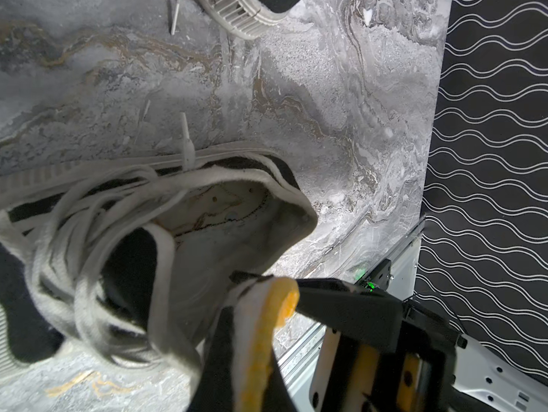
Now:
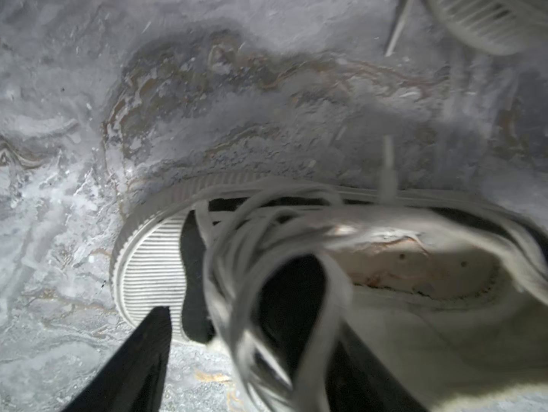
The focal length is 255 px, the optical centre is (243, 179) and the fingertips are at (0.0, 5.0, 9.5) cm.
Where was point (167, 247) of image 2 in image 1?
out of view
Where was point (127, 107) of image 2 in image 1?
out of view
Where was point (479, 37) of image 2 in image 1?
[232, 25]
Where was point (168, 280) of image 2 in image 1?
out of view
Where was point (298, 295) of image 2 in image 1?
[134, 264]
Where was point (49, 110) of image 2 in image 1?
out of view
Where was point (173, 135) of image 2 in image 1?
out of view
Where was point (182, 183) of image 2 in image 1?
out of view
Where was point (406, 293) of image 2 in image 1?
[221, 223]
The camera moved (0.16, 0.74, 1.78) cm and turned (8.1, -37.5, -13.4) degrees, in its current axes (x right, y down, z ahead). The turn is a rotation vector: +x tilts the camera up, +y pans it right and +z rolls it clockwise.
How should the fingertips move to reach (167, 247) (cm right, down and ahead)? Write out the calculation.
In image 1: out of view, so can't triangulate
Estimated depth ~ 14.7 cm
Right of the camera ~ -4.4 cm
Down from the camera ~ 3.7 cm
Offset = (right, down, depth) - fingertips = (-4.4, 3.7, 14.7) - (0.0, 5.0, 9.5) = (-4.4, -1.3, 5.2) cm
Would closing now pinch that exact spot? no
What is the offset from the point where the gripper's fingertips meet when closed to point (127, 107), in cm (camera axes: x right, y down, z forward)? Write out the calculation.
In image 1: out of view, so can't triangulate
Estimated depth ~ 16.5 cm
Right of the camera ~ -7.5 cm
Down from the camera ~ -4.4 cm
Offset = (right, down, depth) - fingertips = (-7.5, -4.4, 16.5) - (0.0, 5.0, 9.5) = (-7.5, -9.4, 7.0) cm
Would closing now pinch that exact spot? no
